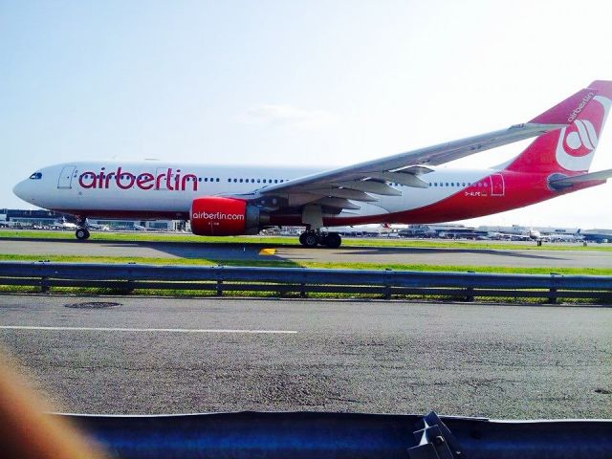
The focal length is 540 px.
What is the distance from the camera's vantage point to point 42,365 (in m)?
5.12

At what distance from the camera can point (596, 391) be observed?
4.72 m

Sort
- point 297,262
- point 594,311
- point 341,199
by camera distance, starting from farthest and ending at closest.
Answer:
point 341,199, point 297,262, point 594,311

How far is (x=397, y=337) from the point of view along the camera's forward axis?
6.92 m

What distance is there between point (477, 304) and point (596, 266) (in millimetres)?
10185

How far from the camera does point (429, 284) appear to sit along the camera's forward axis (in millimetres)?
10594

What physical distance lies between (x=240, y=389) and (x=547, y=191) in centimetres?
2448

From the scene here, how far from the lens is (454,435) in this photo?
2.32 meters

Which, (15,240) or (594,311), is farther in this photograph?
(15,240)

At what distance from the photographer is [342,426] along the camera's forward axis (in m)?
2.33

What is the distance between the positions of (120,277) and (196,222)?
408 inches

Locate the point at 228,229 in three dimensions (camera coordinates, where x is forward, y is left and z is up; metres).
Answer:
(20.75, 3.00, 0.02)

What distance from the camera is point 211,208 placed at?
20.5m

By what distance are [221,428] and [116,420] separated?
1.44 ft

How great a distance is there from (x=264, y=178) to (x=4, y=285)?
15175mm

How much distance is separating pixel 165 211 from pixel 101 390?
20.7 metres

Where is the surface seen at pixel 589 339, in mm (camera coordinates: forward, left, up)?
(6980, -3669, -1429)

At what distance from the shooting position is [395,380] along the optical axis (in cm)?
495

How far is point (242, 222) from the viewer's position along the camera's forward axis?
2080cm

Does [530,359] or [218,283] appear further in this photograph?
[218,283]

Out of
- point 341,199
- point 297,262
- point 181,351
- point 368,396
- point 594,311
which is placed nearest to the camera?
point 368,396

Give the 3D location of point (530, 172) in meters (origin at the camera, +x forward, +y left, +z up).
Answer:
(25.77, -10.71, 2.72)

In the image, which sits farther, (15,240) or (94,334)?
(15,240)
